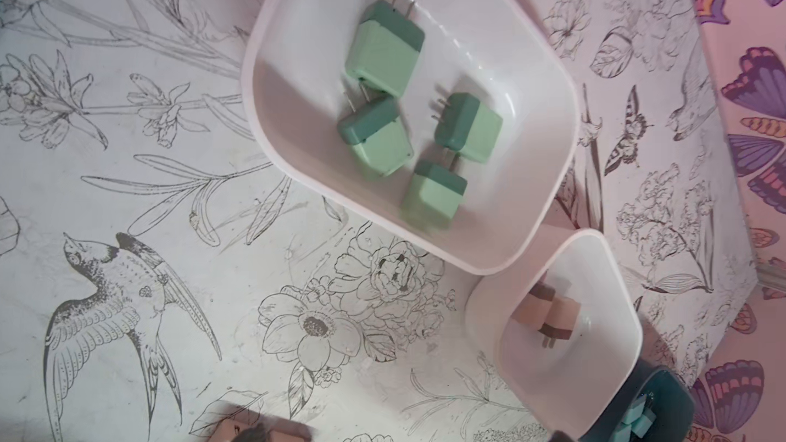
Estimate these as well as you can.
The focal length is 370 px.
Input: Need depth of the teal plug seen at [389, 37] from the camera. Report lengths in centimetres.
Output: 24.9
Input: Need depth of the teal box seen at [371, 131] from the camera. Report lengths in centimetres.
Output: 26.2
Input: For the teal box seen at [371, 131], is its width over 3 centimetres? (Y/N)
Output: Y.
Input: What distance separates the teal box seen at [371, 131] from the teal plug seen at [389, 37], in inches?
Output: 2.3
